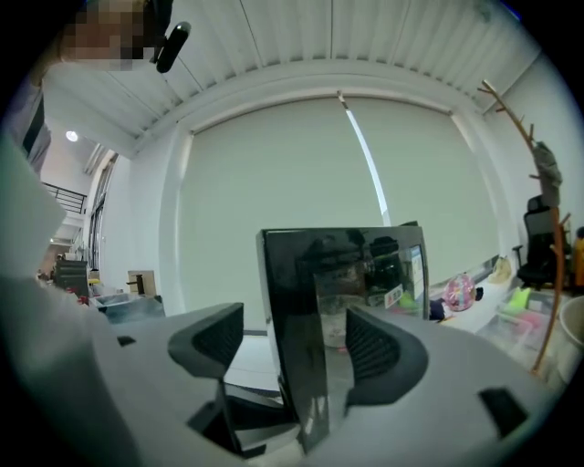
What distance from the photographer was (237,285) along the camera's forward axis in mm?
966

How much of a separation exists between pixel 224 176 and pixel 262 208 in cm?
49.3

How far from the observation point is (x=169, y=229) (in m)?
0.994

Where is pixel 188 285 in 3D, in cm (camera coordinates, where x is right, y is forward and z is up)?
(-94.3, 102.0, -45.5)

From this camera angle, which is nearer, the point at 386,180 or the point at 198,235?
the point at 386,180

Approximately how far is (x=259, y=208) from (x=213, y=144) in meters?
0.958

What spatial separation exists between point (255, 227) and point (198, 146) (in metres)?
1.227

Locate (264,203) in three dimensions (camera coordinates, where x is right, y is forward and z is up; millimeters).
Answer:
(-221, 1006, 236)

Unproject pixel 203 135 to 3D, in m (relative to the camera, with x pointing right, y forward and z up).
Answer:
(-1.042, 1.210, 1.152)

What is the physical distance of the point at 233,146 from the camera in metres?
1.116

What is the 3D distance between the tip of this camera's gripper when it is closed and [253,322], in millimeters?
1063

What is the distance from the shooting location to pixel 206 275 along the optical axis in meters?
1.007

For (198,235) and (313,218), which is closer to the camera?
(313,218)

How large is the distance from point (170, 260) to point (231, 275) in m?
0.614

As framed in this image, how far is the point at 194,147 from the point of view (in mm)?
1202

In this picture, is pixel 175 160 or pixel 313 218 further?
pixel 175 160

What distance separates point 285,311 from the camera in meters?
0.096

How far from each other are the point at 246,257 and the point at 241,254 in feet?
0.172

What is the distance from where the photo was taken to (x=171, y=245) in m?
0.994

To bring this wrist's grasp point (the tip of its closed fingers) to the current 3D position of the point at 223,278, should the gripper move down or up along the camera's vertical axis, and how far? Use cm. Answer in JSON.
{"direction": "down", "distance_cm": 28.7}

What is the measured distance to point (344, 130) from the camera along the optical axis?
3.271 feet

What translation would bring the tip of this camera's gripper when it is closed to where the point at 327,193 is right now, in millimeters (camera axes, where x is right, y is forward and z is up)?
(249, 849, 353)

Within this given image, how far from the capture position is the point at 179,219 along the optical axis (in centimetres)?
110.5

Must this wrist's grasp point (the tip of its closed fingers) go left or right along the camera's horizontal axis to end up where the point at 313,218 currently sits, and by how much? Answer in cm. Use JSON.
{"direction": "right", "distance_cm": 14.6}

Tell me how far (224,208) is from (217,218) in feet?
0.339
